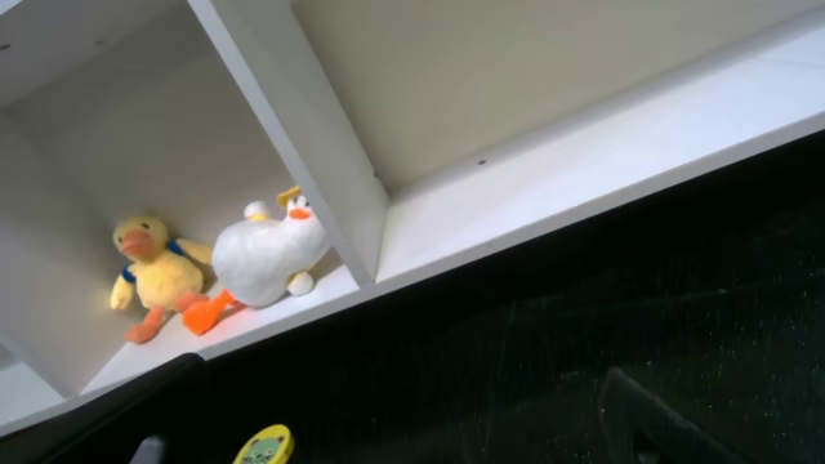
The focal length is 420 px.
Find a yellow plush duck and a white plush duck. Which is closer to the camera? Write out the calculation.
Yellow plush duck: pixel (164, 276), depth: about 44.3 cm
White plush duck: pixel (267, 251), depth: about 34.6 cm
Comparison: 34.6 < 44.3
Closer to the camera: white plush duck
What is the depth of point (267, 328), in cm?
34.8
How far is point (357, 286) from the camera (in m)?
0.329
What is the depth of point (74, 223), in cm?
44.4
